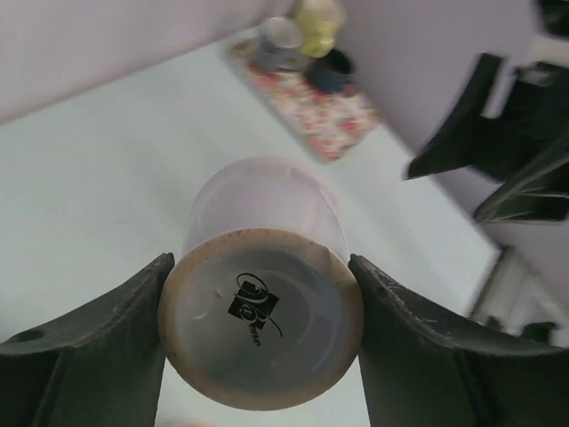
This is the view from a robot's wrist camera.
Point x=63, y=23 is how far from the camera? 44.3cm
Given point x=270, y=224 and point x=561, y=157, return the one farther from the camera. Point x=561, y=157
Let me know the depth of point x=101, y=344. 7.1cm
